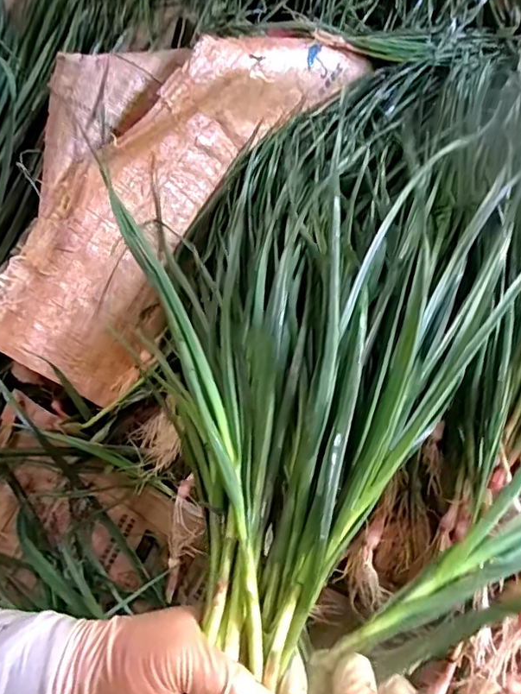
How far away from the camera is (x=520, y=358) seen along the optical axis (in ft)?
1.336

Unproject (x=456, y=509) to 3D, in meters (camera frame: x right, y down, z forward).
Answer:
(0.148, 0.123, 0.391)

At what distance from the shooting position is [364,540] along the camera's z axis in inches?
16.01

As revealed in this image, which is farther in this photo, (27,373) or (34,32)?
(34,32)

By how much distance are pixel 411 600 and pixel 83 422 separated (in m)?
0.317

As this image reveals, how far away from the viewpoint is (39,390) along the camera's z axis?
52.5cm

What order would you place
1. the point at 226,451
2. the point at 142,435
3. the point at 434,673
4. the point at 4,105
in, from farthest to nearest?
the point at 4,105
the point at 142,435
the point at 434,673
the point at 226,451

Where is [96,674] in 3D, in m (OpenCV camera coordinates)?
(-0.080, 0.159, 0.243)

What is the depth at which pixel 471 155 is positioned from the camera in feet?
1.634

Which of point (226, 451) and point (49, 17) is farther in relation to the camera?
point (49, 17)

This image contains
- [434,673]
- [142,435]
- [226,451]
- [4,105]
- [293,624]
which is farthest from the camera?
[4,105]

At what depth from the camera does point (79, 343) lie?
19.64 inches

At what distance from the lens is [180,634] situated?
0.249 meters

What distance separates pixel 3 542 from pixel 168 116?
450 mm

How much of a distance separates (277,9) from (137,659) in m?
0.643

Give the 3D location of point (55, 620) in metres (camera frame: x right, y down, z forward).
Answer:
(-0.107, 0.143, 0.261)

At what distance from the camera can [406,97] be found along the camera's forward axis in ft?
1.997

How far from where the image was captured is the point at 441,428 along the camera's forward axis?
418mm

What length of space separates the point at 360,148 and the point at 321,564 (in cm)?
44.2

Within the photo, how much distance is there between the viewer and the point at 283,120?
587mm

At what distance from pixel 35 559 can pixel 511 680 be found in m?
0.409

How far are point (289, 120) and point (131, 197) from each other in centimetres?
20.9

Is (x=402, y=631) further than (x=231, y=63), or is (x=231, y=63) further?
(x=231, y=63)
